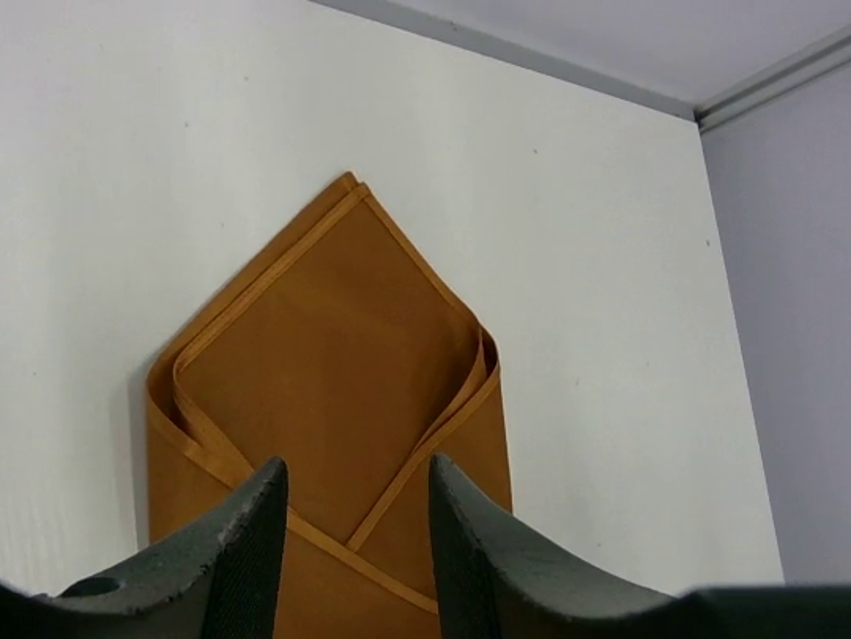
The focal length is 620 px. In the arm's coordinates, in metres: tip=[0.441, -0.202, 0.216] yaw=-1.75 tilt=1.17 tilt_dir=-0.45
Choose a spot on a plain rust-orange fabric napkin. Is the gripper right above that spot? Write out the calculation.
Plain rust-orange fabric napkin: pixel (338, 362)
Spot straight below the gripper: (148, 490)
Offset right in the image ≈ 0.111 m
Offset up in the image ≈ 0.082 m
Image right, in the arm's axes = (cos(yaw), sin(yaw)) = (cos(-1.75), sin(-1.75)) = (-0.178, -0.984)
Image up, in the arm's axes = (-sin(yaw), cos(yaw)) = (0.984, -0.178)
Move = offset right · image right + offset up · image up = 0.111 · (-0.178, -0.984) + 0.082 · (0.984, -0.178) = (0.061, -0.124) m
Goal = tip + move = (0.441, -0.202) + (0.061, -0.124) = (0.502, -0.326) m
Distance to move = √(0.061² + (-0.124)²) = 0.138 m
Lined up (within 0.02 m)? 0.138 ≥ 0.02, so no
